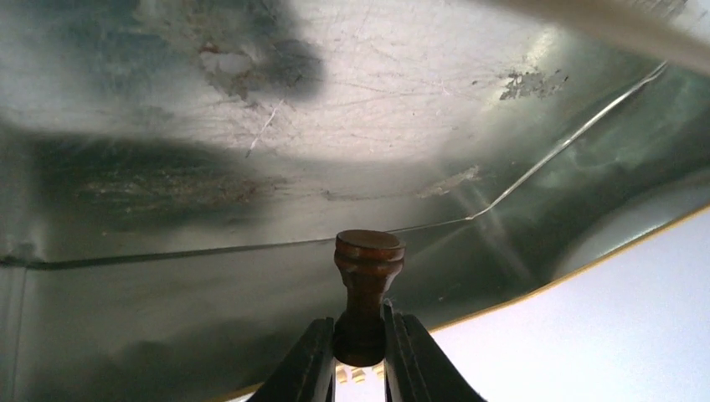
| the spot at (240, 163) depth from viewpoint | 9.3cm |
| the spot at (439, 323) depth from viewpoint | 14.7cm |
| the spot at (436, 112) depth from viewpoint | 10.4cm |
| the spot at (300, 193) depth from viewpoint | 11.5cm |
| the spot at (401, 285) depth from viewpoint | 15.8cm |
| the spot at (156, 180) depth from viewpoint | 8.7cm |
